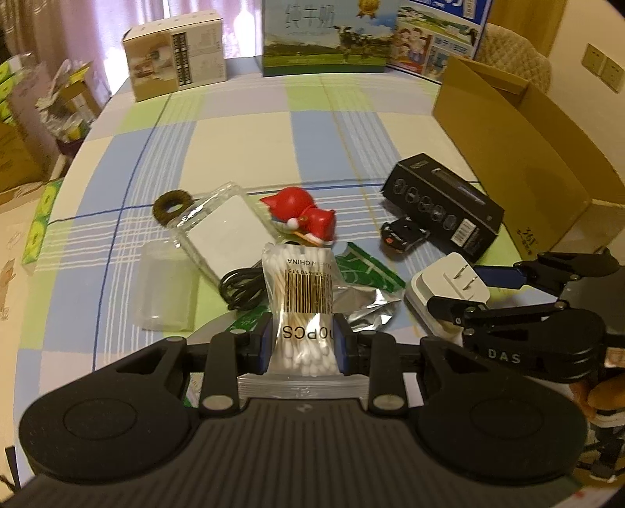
How far does point <311, 351> lie from the point of view of this shot?
13.9cm.
Now find how far point <194, 30> is from point <311, 351>.
51.6cm.
Along the camera's depth axis, how much farther is point <543, 145> than point <279, 272>?
7.5cm.
